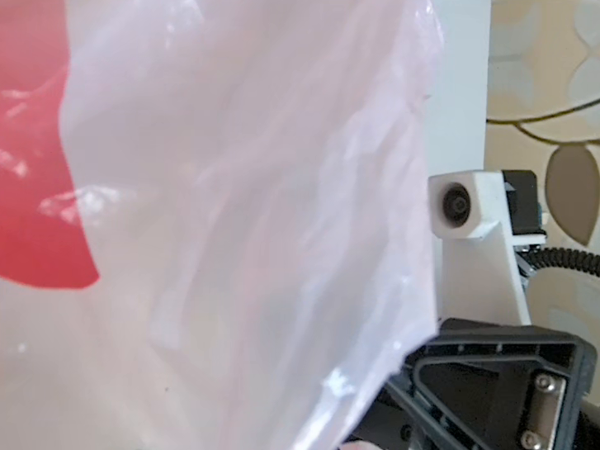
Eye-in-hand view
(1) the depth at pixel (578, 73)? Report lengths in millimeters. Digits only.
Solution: 685
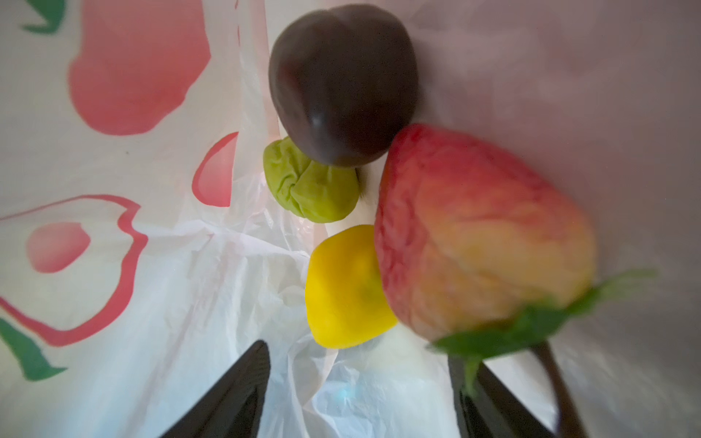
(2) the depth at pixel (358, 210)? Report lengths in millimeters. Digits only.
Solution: 184
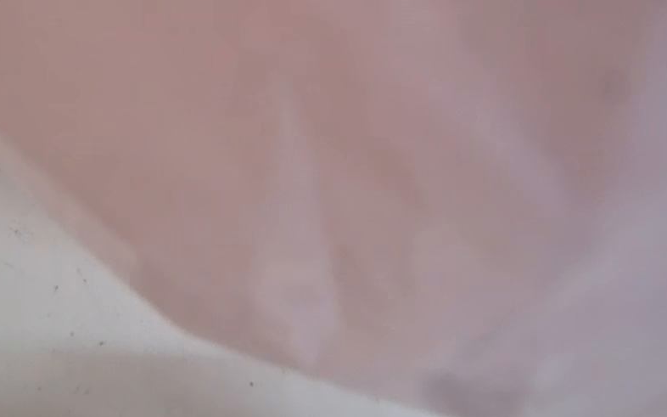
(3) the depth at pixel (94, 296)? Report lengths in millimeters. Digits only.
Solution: 150
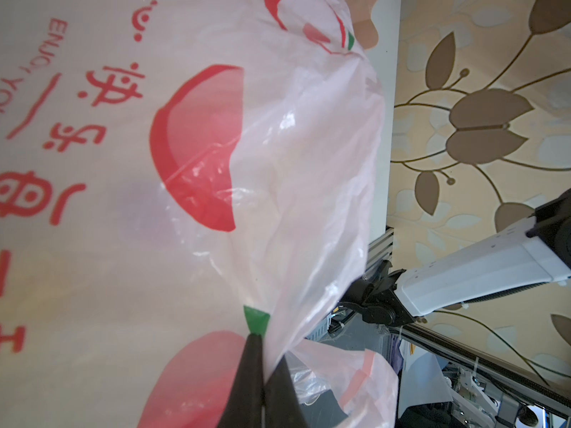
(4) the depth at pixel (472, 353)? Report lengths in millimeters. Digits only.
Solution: 660
